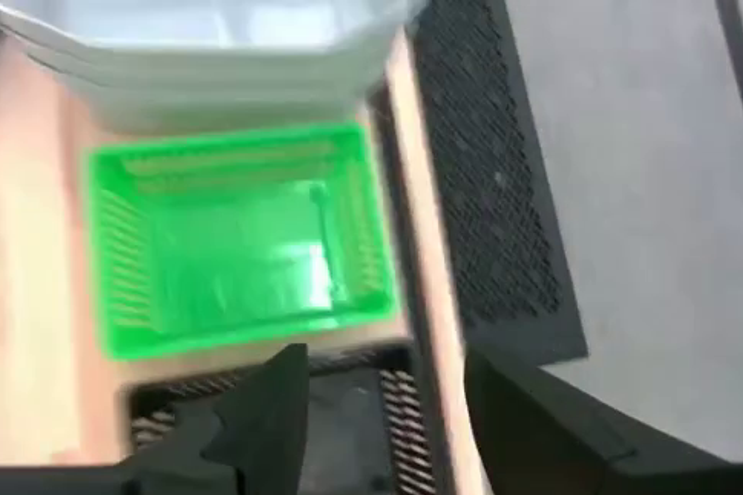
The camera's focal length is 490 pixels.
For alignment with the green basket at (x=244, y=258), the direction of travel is left.
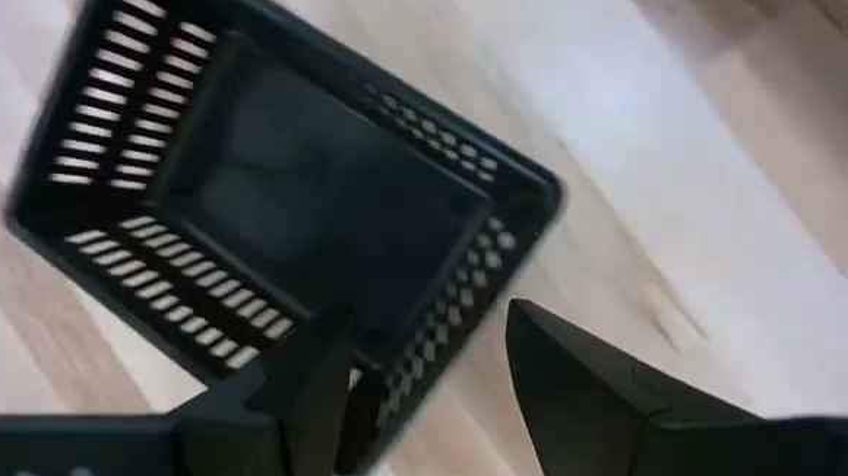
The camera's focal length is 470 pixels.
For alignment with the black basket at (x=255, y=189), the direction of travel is left.
